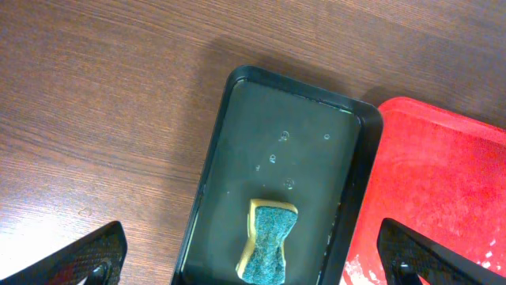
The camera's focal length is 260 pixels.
1. Give the straight-line distance between the red tray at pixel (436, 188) and the tool tip. (Unit: inches)
About 14.4 in.
2. up or down, gripper frame, gripper line to the sponge, how far
(Unit: inches)
7.3 in down.
3. how far left-right is the sponge relative to the hand
(Unit: inches)
0.3 in to the right.
4. find the forward offset of the sponge from the fingertips along the approach axis
(Unit: inches)
About 5.2 in.
